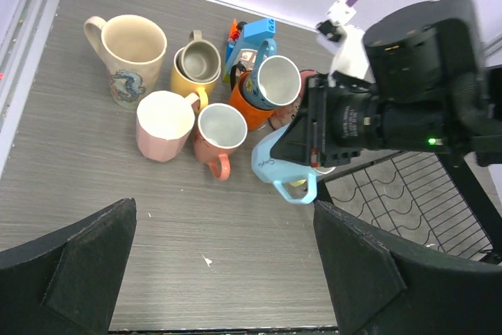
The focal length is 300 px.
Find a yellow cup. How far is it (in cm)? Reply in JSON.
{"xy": [183, 86], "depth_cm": 50.4}
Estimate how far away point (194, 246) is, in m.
0.494
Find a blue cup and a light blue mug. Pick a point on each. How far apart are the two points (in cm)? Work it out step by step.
Blue cup: pixel (271, 86), depth ≈ 49.8 cm
Light blue mug: pixel (279, 172), depth ≈ 41.5 cm
Offset in the image plane ≈ 14.1 cm
Depth offset = 49.8 − 41.5 = 8.3 cm
Straight-line distance = √(offset in the image plane² + depth offset²) = √(14.1² + 8.3²) = 16.4 cm
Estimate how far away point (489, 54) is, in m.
0.874
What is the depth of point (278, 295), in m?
0.506
